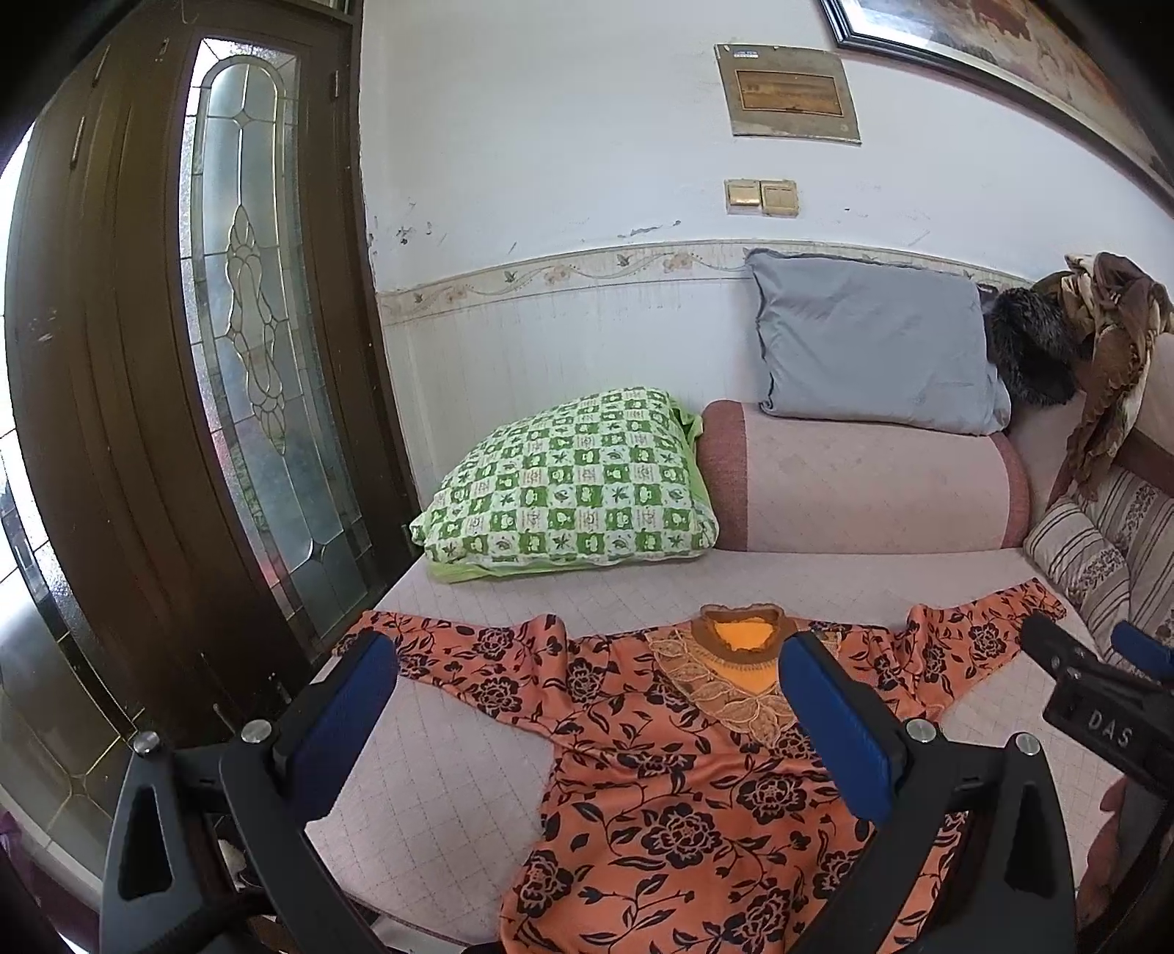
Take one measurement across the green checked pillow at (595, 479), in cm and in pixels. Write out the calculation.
Physical size ≈ 53.1 cm
Edge pixels: (433, 496), (699, 469)
Size in the image = sqrt((699 - 433)^2 + (496 - 469)^2) = 267 px
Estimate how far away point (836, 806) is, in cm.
32.8
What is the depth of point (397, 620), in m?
0.736
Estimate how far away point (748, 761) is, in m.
0.404
